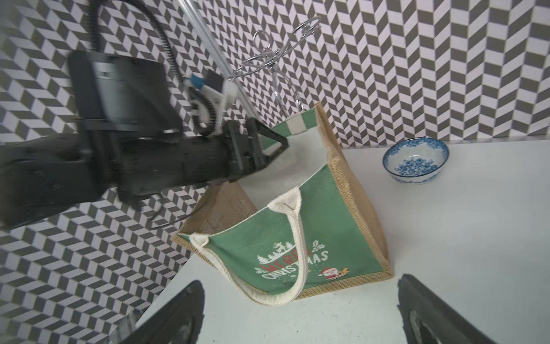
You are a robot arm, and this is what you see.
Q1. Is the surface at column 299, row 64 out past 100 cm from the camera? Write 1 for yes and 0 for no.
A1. 0

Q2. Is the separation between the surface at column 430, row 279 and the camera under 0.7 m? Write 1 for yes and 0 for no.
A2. 1

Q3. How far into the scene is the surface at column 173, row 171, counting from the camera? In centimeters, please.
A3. Looks like 21.5 cm.

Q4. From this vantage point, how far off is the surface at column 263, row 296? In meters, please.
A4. About 0.272 m.

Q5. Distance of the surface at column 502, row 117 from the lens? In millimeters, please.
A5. Roughly 378 mm from the viewpoint.

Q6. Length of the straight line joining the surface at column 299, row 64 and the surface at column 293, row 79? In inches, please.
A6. My estimate is 2.0 in.

